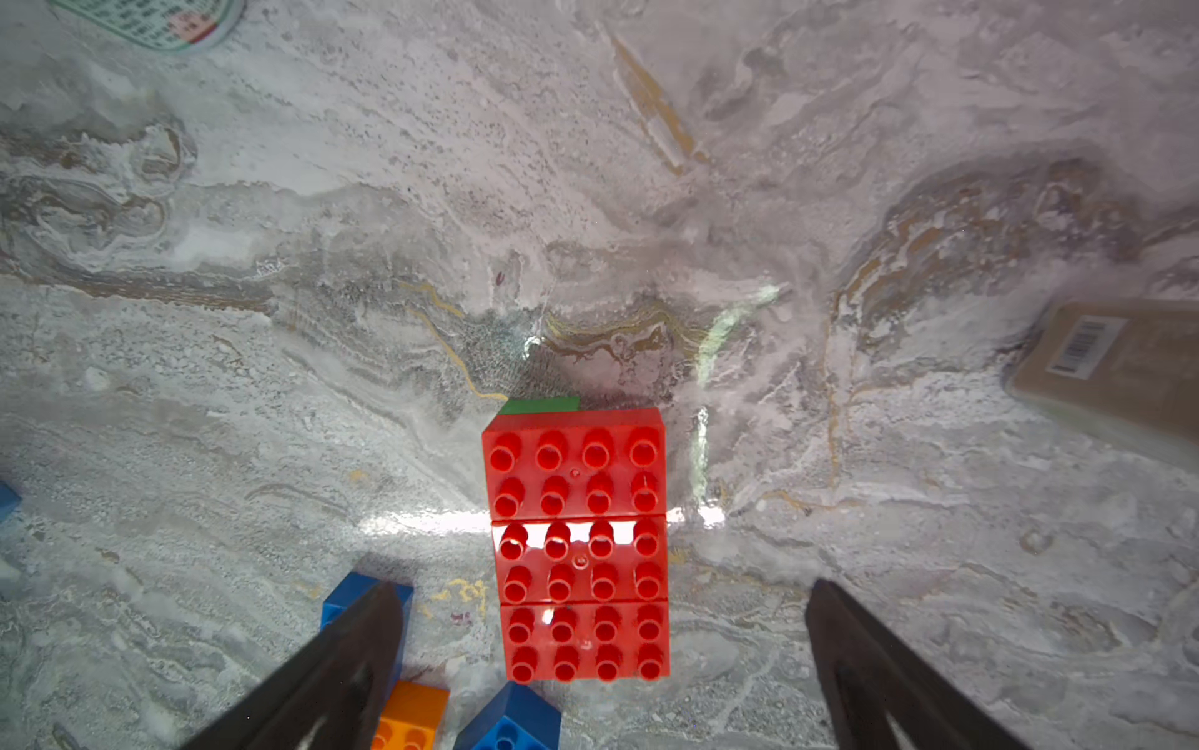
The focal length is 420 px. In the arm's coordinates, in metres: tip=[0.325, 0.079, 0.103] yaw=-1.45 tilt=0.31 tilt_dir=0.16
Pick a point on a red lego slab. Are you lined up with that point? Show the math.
Red lego slab: pixel (577, 506)
Where the gripper would land: (604, 499)
Error right in the picture ~ -0.010 m
Error up in the picture ~ -0.004 m
Picture right, in the arm's axes = (cos(yaw), sin(yaw)) = (cos(-1.45), sin(-1.45)) = (0.121, -0.993)
Picture up, in the arm's axes = (-sin(yaw), cos(yaw)) = (0.993, 0.121)
Move = error right * picture right + error up * picture up = -0.010 * (0.121, -0.993) + (-0.004) * (0.993, 0.121) = (-0.005, 0.009) m
Target = tip + move = (0.325, 0.079) + (-0.005, 0.009) = (0.320, 0.088) m
Length of the move = sqrt((-0.005)**2 + 0.009**2) = 0.010 m
Lined up (within 0.02 m)? 0.010 < 0.02, so yes
